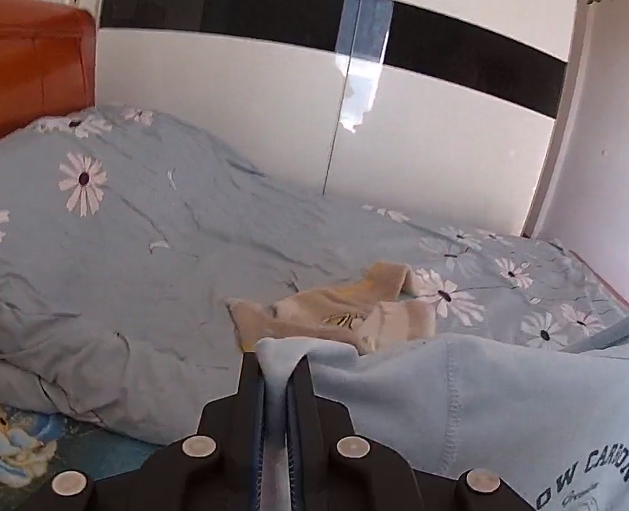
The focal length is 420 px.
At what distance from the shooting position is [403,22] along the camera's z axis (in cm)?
138.0

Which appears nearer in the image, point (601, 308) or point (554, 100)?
point (601, 308)

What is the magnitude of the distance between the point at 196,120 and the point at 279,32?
1.540ft

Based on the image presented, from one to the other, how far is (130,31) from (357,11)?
85.5 cm

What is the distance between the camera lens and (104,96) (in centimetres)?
136.4

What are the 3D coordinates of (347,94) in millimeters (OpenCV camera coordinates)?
(136, -608, 1515)

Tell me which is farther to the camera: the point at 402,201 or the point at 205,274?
the point at 402,201

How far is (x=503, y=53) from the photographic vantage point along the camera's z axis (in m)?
1.409

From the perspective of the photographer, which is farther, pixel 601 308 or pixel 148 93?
pixel 148 93

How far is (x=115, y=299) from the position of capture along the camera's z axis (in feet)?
2.287

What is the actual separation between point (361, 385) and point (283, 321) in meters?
0.588

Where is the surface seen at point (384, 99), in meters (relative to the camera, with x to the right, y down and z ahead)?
(0.275, -0.583, 1.498)

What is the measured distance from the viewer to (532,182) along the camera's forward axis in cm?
163.9

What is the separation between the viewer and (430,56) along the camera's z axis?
1.431 metres

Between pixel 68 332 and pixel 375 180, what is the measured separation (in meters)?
1.335

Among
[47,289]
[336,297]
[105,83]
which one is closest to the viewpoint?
[47,289]

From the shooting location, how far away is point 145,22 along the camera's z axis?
51.32 inches

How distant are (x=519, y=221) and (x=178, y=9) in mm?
1662

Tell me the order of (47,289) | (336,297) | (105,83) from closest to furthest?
(47,289), (336,297), (105,83)

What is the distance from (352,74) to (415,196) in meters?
0.544

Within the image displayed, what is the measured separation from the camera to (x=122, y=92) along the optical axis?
138.1 cm

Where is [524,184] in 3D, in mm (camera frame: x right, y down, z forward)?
(919, -296, 1641)

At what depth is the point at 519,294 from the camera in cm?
105.8
